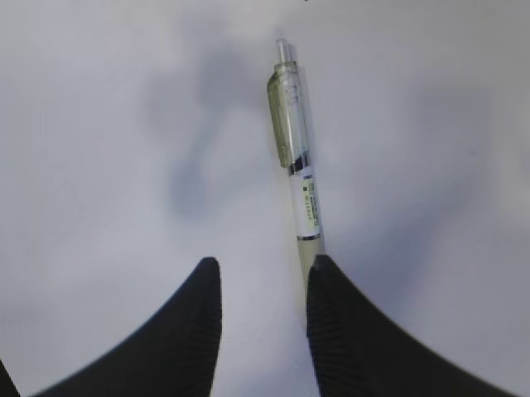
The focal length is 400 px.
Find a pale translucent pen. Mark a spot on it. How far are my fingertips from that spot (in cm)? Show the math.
Where the fingertips would meet: at (262, 267), depth ~ 12.1 cm
Pale translucent pen: at (284, 91), depth ~ 19.7 cm
Ahead = object depth - fingertip depth = 19.7 - 12.1 = 7.6 cm
Right of the fingertips ~ 1.0 cm
Down from the fingertips ~ -7.0 cm
Total distance = sqrt(ahead**2 + right**2 + down**2) = sqrt(7.6**2 + 1.0**2 + (-7.0)**2) = 10.4 cm
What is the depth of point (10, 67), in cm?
21.4
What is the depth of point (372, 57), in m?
0.20
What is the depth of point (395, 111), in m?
0.20
